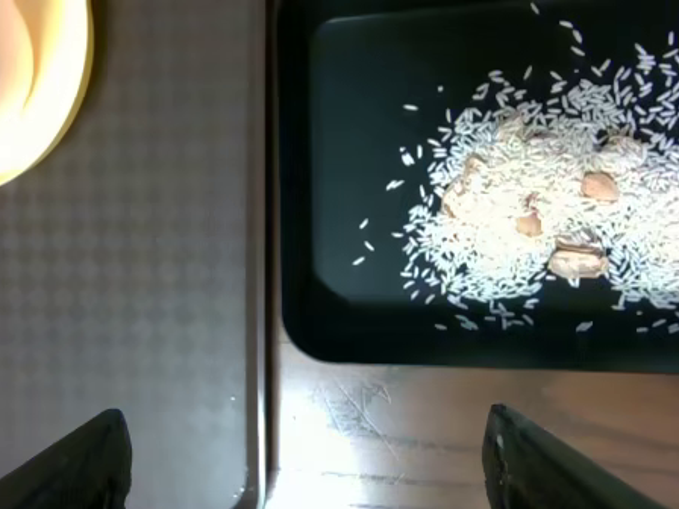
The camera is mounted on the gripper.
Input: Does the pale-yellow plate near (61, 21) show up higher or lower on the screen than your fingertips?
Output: Higher
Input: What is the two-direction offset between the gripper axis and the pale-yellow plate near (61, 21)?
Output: 13.6 cm to the left, 8.5 cm up
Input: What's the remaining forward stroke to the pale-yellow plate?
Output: Approximately 23.9 cm
